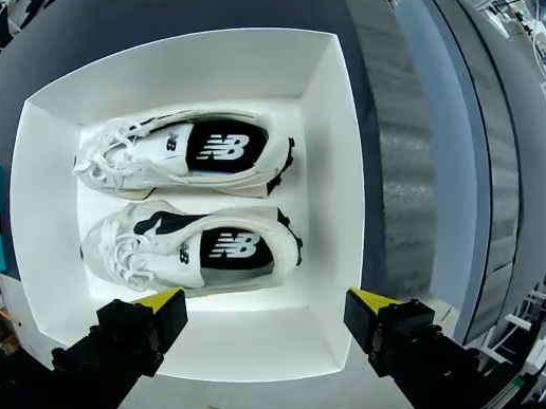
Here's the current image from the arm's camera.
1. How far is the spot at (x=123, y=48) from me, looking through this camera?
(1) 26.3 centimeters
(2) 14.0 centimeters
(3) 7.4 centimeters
1
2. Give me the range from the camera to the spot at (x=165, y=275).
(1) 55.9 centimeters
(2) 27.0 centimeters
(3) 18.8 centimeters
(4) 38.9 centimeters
3
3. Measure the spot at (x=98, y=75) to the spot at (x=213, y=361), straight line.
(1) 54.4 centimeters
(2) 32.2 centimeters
2
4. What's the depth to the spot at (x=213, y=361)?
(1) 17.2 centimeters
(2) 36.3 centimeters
1
